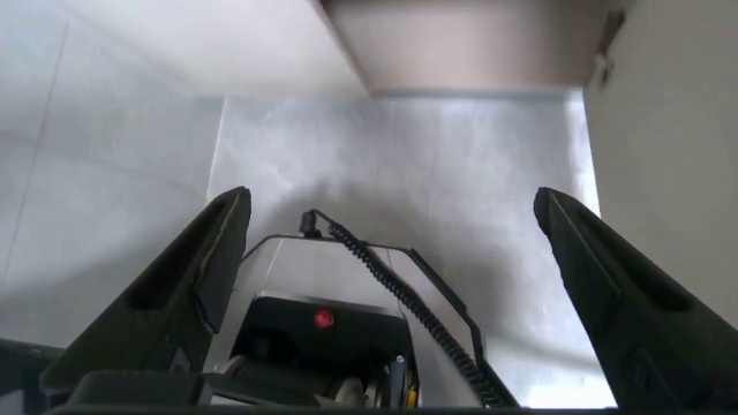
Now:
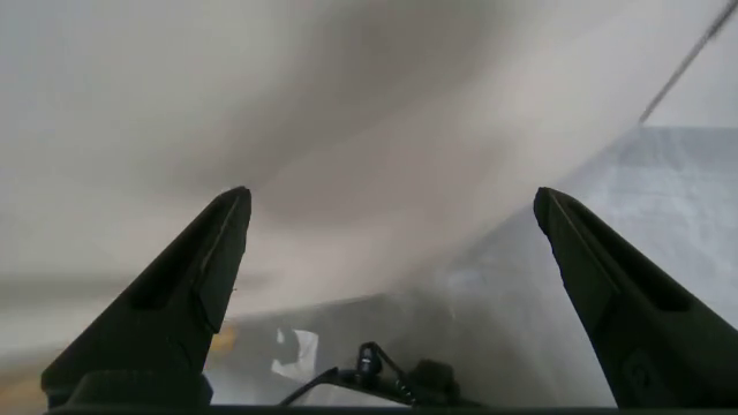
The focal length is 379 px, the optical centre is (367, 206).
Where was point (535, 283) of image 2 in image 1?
[509, 233]
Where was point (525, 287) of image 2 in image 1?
[500, 238]
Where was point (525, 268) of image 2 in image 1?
[500, 221]
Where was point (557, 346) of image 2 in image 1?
[529, 285]
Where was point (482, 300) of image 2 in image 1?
[465, 251]
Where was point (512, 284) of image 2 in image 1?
[490, 236]
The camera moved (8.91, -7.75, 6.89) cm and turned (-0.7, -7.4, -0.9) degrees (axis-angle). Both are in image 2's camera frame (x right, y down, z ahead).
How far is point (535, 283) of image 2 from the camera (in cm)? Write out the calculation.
Match in image 1: (509, 233)
Lens distortion: small
Corrected for the turn = (509, 233) rotated by (0.7, 7.4, 0.9) degrees = (567, 233)
Shift in y = 233 − 283 = -50 px
Pixels from centre = 233 − 206 = 27 px
Depth = (focal length × move down − pixels from centre × move ahead) ÷ shift = (379 × (-7.75) − 27 × 6.89) ÷ (-50) = (-2937.25 − 186.03) ÷ (-50) = -3123.28 ÷ (-50) = 62.5 cm
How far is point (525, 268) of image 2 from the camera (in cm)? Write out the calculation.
Match in image 1: (500, 221)
Lens distortion: small
Corrected for the turn = (500, 221) rotated by (0.7, 7.4, 0.9) degrees = (558, 220)
Shift in y = 220 − 268 = -48 px
Pixels from centre = 220 − 206 = 14 px
Depth = (focal length × move down − pixels from centre × move ahead) ÷ shift = (379 × (-7.75) − 14 × 6.89) ÷ (-48) = (-2937.25 − 96.46) ÷ (-48) = -3033.71 ÷ (-48) = 63.2 cm
